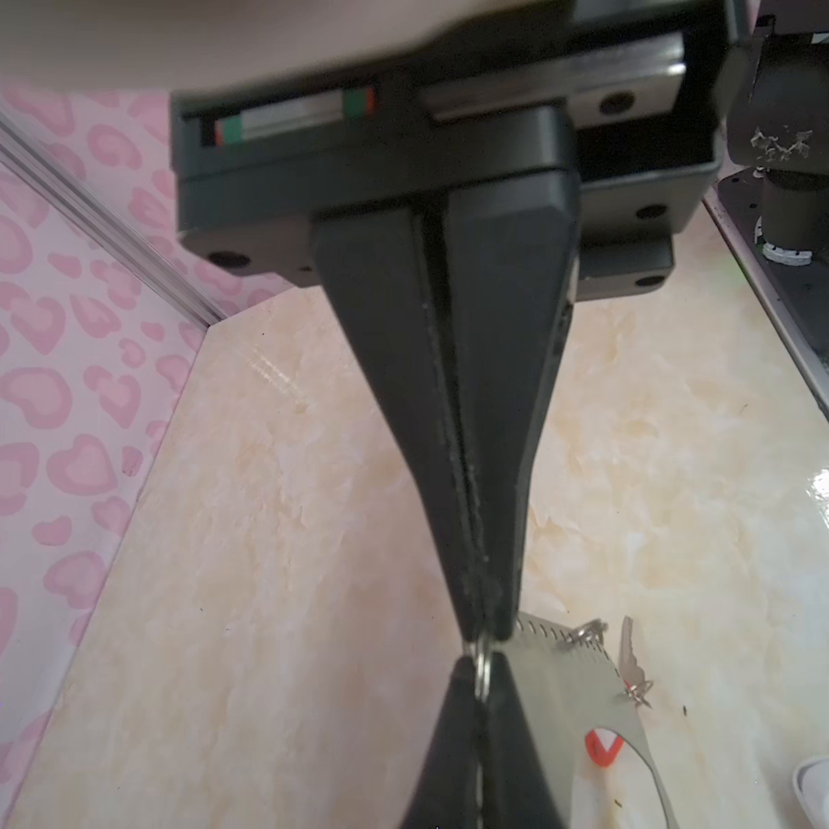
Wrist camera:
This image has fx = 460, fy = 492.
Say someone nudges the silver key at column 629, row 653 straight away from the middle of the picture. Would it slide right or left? right
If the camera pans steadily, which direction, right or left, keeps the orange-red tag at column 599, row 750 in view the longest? right
